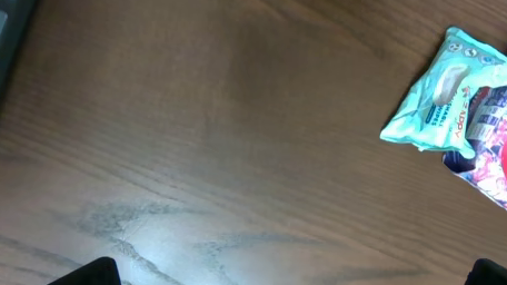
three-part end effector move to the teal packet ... Right: 15 centimetres, up: 0 centimetres and forward: 24 centimetres.
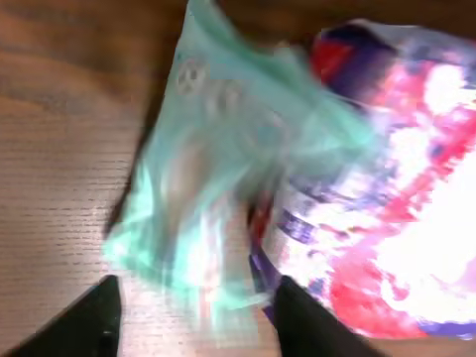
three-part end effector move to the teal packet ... Right: 2 centimetres, up: 4 centimetres and forward: 3 centimetres.
